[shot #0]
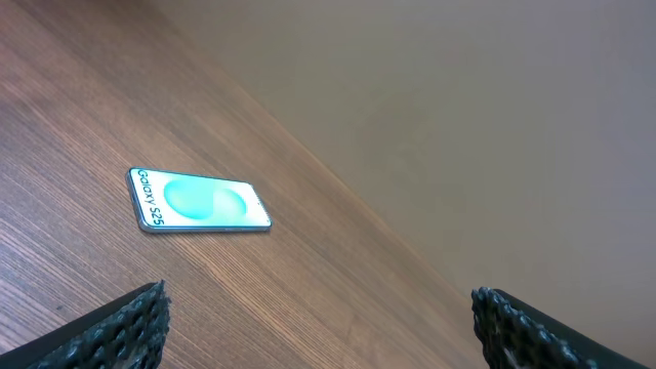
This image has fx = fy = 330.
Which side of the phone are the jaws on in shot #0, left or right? right
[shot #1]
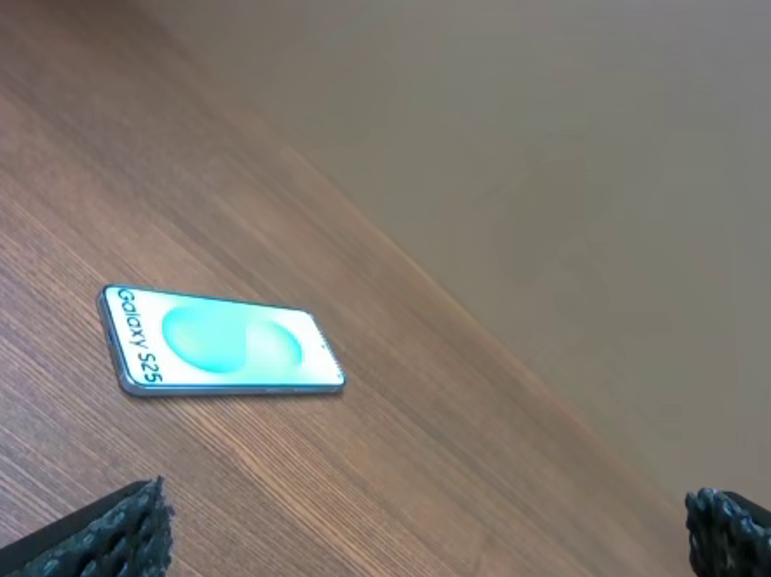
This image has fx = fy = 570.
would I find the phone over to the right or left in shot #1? left
